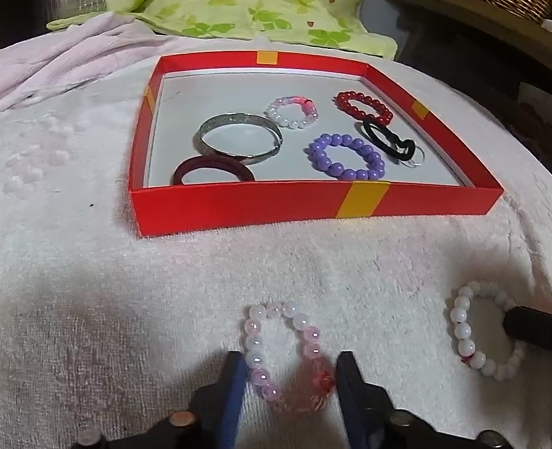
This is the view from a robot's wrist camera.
What depth would a depth sensor at the camera report for point column 35, row 274 (cm)? A rough figure will do. About 13 centimeters
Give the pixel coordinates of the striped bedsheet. Can't see any striped bedsheet
When you look at this picture and think about how far things are from the camera, which would you say is nearer, point column 215, row 33 or point column 115, row 398? Point column 115, row 398
